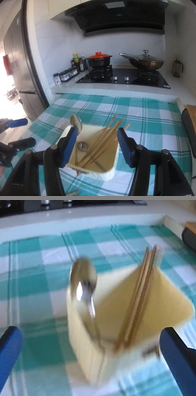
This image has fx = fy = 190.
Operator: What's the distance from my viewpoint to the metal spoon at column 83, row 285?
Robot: 0.258m.
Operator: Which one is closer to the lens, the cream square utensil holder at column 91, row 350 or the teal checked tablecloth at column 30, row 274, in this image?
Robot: The cream square utensil holder.
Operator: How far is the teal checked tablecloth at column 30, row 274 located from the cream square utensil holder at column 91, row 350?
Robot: 0.310m.
